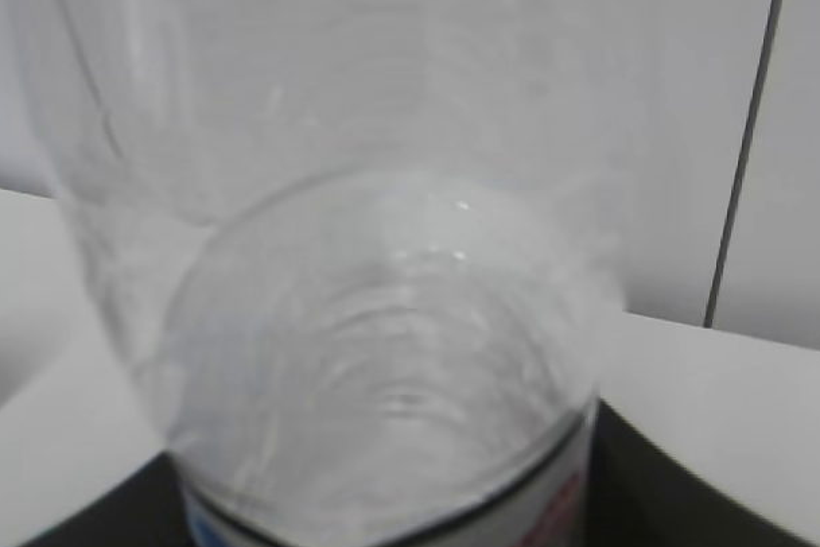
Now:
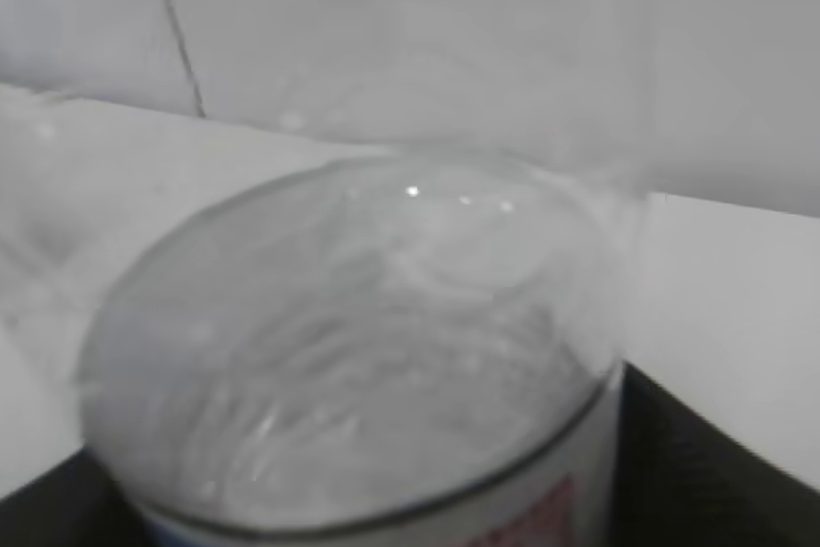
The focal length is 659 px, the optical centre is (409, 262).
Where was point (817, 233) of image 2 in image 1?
[653, 339]
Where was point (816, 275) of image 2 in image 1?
[650, 380]
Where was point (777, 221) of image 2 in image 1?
[624, 327]
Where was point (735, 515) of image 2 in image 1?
on the gripper
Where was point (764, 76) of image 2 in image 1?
[607, 217]
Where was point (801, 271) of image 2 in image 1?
[639, 376]
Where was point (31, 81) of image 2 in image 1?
out of view
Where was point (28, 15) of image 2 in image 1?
out of view
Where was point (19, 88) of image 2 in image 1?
out of view
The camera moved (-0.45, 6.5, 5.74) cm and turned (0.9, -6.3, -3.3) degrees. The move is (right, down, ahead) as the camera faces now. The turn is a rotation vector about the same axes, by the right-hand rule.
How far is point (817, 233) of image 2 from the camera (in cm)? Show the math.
Same point in image 1: (653, 339)
Lens distortion: small
Corrected for the turn = (653, 339) rotated by (-0.9, 6.3, 3.3) degrees = (734, 370)
Disparity in y = 370 − 233 = 137 px
Pixels from centre = 370 − 262 = 108 px
Depth = (focal length × move down − pixels from centre × move ahead) / disparity = (659 × 6.5 − 108 × 5.74) / 137 = (4283.5 − 619.92) / 137 = 3663.58 / 137 = 26.7 cm
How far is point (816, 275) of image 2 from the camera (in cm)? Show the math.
Same point in image 1: (650, 380)
Lens distortion: small
Corrected for the turn = (650, 380) rotated by (-0.9, 6.3, 3.3) degrees = (729, 413)
Disparity in y = 413 − 275 = 138 px
Pixels from centre = 413 − 262 = 151 px
Depth = (focal length × move down − pixels from centre × move ahead) / disparity = (659 × 6.5 − 151 × 5.74) / 138 = (4283.5 − 866.74) / 138 = 3416.76 / 138 = 24.8 cm
